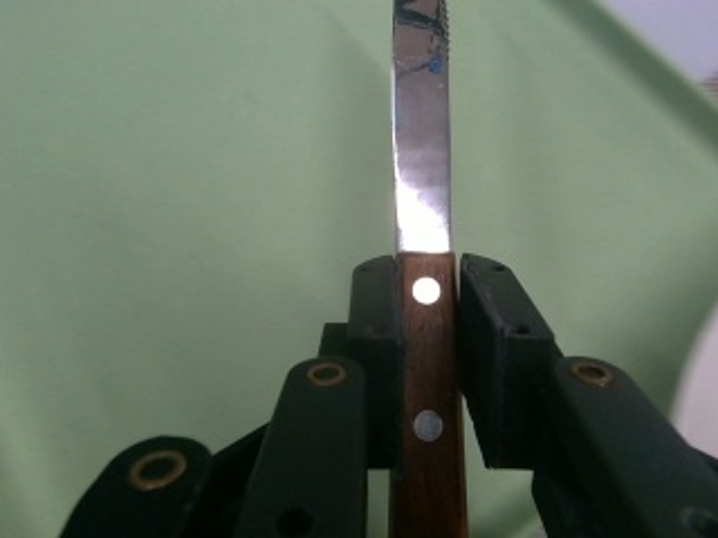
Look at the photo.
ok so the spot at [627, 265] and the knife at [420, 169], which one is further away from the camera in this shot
spot at [627, 265]
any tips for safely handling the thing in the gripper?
Keep a firm grip on the wooden handle and point the serrated blade away from people.
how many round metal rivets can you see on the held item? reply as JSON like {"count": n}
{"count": 2}
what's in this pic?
A black two-jaw gripper is holding a wooden-handled knife with a shiny serrated blade in front of a light green surface.
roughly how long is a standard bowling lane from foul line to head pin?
It's about 18.3 m, or 60 feet.
